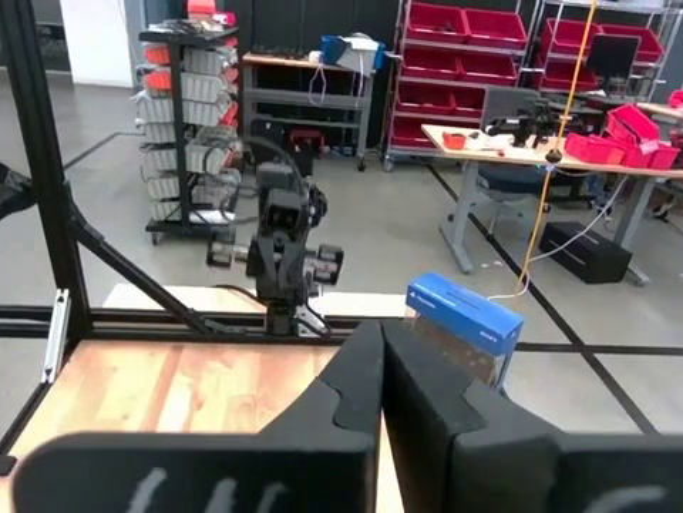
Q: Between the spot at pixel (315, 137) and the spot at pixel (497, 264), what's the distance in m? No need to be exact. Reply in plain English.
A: I'd say 2.3 metres.
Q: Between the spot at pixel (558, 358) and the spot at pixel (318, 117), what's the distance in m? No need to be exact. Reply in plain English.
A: I'd say 3.2 metres.
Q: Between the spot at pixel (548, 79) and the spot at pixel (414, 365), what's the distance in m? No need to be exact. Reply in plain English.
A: I'd say 5.0 metres.
